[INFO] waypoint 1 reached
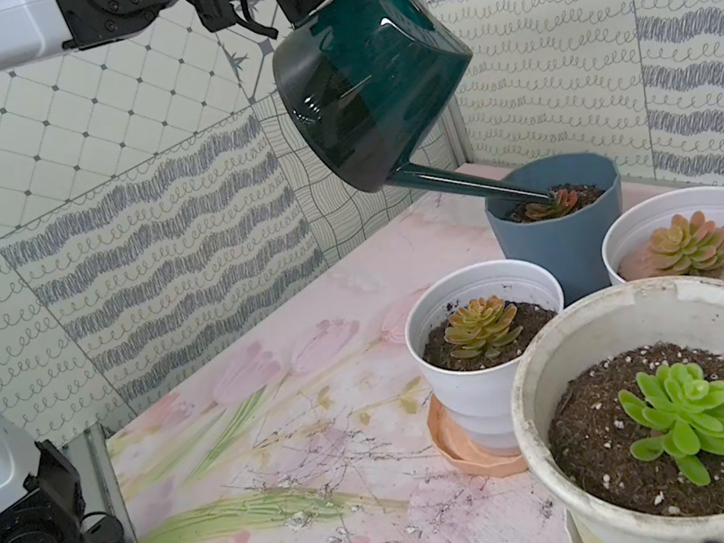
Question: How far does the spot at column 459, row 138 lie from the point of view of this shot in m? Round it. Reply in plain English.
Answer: 1.00 m or so.

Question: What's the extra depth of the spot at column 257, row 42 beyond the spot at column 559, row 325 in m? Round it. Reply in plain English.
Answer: My estimate is 0.45 m.

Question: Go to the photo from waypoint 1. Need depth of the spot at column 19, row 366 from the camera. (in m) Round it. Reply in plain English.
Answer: 0.73 m from the camera.

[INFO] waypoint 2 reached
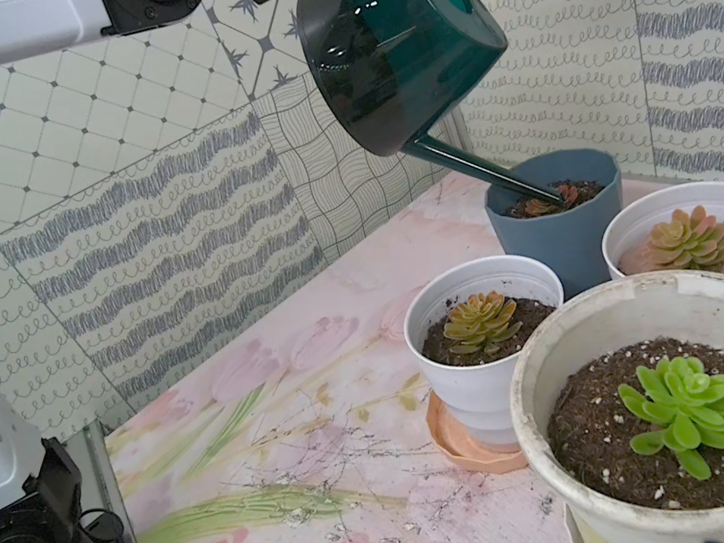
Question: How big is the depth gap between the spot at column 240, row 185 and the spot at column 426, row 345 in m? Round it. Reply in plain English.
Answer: Estimated 0.37 m.

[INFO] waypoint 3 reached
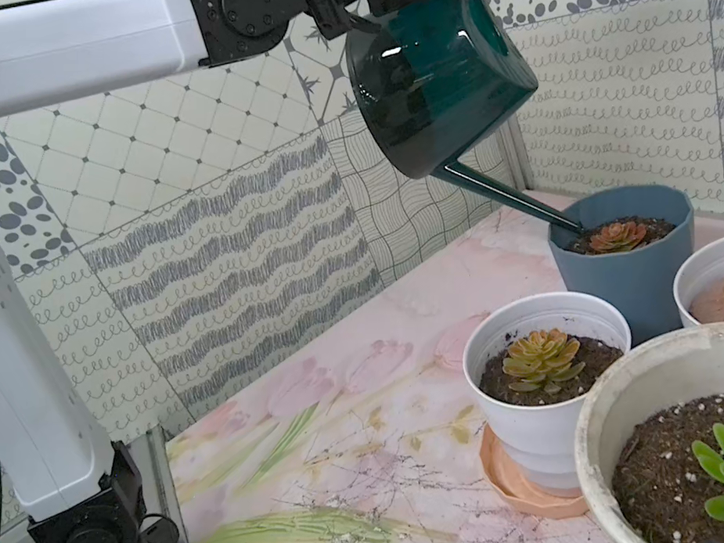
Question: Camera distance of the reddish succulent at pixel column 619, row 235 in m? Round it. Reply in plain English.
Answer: 0.48 m.

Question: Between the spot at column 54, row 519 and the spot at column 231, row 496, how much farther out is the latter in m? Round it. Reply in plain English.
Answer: by 0.17 m

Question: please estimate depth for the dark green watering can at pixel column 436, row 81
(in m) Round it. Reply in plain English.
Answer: That's 0.49 m.

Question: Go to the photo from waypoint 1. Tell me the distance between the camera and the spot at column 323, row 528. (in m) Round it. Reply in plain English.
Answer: It's 0.47 m away.

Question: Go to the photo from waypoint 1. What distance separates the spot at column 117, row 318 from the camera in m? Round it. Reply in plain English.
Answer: 0.77 m from the camera.

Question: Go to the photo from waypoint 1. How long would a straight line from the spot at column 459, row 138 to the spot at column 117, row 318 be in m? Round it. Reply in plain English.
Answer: It's about 0.64 m.

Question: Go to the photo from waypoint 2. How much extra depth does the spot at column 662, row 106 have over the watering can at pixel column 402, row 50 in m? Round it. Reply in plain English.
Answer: 0.18 m.

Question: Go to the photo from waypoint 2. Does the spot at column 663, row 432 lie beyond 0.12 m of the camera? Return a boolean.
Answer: true

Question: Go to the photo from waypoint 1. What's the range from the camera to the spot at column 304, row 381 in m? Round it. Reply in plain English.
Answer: 0.66 m from the camera.

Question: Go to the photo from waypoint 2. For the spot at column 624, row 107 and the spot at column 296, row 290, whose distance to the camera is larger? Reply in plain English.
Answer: The more distant is the spot at column 296, row 290.

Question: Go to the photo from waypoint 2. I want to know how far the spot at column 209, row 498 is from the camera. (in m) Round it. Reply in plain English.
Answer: Estimated at 0.56 m.

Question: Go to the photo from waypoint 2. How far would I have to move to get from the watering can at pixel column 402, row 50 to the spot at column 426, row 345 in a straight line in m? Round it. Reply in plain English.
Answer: I get 0.24 m.

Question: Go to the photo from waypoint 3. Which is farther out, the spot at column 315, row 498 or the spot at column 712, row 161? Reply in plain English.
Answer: The more distant is the spot at column 712, row 161.

